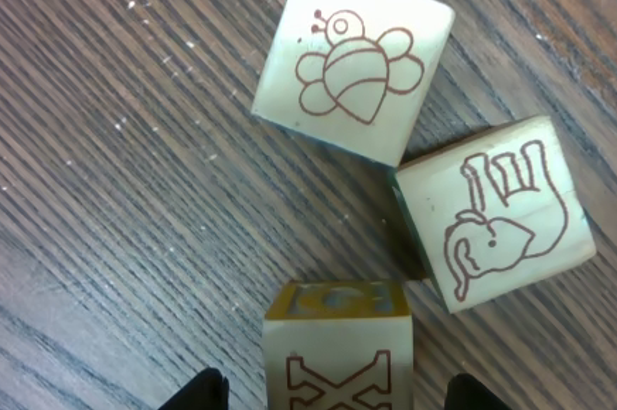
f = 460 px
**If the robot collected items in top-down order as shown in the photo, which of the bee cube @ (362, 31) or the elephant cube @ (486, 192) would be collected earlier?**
The bee cube

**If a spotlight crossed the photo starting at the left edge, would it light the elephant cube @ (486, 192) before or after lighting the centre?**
After

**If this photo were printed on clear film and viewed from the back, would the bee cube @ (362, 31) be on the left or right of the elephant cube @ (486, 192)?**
Right

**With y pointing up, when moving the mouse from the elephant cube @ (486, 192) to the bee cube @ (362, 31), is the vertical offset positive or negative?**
Positive

